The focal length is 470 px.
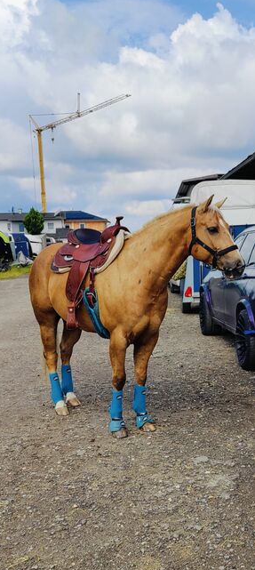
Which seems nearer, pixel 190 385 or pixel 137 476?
pixel 137 476

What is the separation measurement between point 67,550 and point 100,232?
10.7ft

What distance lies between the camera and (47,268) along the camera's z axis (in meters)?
5.21

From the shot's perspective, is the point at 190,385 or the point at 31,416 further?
the point at 190,385

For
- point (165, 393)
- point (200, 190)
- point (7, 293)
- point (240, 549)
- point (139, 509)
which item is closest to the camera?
point (240, 549)

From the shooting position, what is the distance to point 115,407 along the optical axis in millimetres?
4354

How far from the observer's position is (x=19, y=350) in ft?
28.9

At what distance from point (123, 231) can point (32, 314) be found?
10.1m

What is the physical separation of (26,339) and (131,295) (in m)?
6.35

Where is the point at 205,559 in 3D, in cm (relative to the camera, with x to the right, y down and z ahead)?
(44, 153, 260)

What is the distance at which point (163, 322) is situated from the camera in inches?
444

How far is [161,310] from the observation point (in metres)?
4.36

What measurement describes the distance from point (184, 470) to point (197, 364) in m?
3.45

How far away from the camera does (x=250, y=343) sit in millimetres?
6026

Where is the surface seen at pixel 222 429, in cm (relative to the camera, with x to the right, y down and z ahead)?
(91, 138, 448)

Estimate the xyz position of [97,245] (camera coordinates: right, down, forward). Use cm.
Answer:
(-31, -41, 484)

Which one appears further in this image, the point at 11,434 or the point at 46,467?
the point at 11,434

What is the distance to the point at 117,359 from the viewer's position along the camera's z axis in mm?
4257

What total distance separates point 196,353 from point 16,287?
17375 millimetres

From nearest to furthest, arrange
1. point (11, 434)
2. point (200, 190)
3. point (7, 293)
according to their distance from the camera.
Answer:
point (11, 434) → point (200, 190) → point (7, 293)

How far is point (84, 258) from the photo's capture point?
15.6 feet

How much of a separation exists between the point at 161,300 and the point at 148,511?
1.84 metres

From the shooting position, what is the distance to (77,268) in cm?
469
